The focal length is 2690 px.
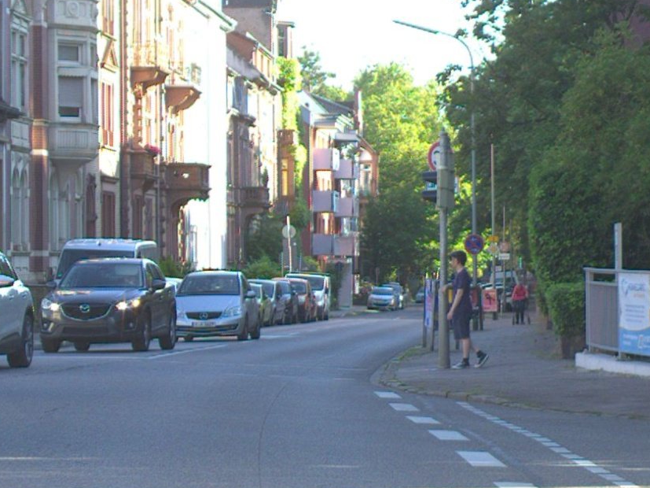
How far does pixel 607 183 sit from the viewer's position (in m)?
43.8

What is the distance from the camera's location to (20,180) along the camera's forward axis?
74242 mm

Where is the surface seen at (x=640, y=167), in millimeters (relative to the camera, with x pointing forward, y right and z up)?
(43886, 5149, 1233)

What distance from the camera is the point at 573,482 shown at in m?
17.2

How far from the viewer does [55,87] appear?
78002 mm

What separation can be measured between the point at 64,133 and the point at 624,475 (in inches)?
2434

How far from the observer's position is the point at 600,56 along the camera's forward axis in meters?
54.5

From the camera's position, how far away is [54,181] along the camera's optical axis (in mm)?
78021

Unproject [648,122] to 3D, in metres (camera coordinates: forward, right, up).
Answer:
(44.40, 5.32, 1.98)

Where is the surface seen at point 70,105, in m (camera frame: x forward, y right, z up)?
(79.57, -7.52, 4.07)

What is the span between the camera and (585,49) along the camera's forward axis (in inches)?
2141

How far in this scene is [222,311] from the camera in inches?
2336

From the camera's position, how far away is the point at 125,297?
4655cm
